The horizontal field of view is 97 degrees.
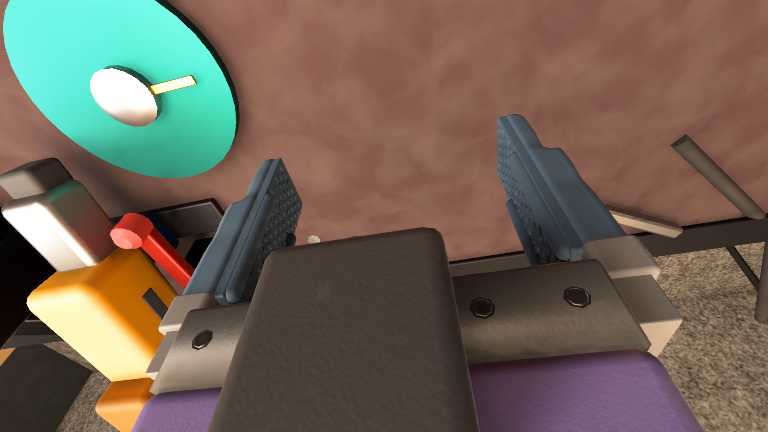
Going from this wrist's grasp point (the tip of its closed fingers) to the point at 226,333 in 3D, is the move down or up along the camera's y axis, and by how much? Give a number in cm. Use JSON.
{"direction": "down", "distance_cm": 5.0}

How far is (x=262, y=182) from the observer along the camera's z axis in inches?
5.49

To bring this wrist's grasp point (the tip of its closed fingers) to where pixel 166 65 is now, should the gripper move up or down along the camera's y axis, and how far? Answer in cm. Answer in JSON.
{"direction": "up", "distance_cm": 10.2}

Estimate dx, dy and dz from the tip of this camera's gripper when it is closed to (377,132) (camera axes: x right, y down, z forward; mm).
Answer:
(-10, -60, 184)

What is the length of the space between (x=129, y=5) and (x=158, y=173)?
0.523 ft

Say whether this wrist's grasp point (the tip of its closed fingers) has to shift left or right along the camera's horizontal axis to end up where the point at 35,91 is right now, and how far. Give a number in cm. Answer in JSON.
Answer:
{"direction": "left", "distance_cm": 30.9}

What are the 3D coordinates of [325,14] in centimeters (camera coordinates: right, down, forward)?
(-4.7, -16.0, 27.1)

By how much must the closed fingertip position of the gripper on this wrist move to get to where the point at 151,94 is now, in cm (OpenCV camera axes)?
(-20.3, -8.0, 13.5)

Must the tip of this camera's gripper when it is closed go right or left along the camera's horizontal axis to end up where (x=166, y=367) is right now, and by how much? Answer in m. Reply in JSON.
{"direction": "left", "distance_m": 0.049}

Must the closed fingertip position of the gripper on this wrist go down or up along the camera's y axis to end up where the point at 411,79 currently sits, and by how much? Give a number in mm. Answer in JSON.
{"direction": "up", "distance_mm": 99}

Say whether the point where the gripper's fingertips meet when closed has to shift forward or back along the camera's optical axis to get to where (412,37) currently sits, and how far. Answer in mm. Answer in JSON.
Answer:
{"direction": "forward", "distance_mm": 126}

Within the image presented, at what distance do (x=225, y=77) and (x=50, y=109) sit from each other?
0.17 metres

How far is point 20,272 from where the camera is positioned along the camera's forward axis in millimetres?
401

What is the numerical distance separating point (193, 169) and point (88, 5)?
0.15m

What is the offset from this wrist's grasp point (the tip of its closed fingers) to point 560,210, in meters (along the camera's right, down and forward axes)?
(0.047, 0.022, -0.061)

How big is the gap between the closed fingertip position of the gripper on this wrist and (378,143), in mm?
199

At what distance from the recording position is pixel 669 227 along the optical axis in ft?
1.35

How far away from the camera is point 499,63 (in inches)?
11.68

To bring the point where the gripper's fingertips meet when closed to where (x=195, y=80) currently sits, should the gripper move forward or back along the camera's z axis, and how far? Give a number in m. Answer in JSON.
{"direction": "forward", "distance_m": 0.135}

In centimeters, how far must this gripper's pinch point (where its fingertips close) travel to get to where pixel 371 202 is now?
24.6
